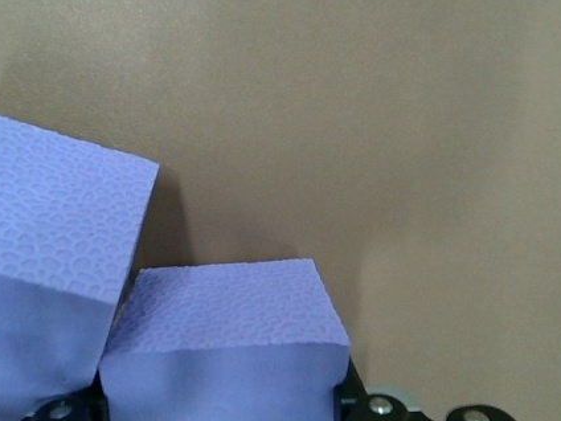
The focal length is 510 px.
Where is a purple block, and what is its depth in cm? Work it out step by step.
Position in the image: (226, 381)
Opposite edges: (103, 384), (348, 369)
Apparent span = √((348 − 103)² + (384 − 369)²) = 245 px
Real span ≈ 5.7 cm
Depth = focal length × real span ÷ apparent span = 510 × 5.7 ÷ 245 = 11.9 cm
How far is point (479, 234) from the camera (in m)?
0.19
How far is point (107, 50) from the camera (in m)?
0.17
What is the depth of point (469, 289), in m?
0.19
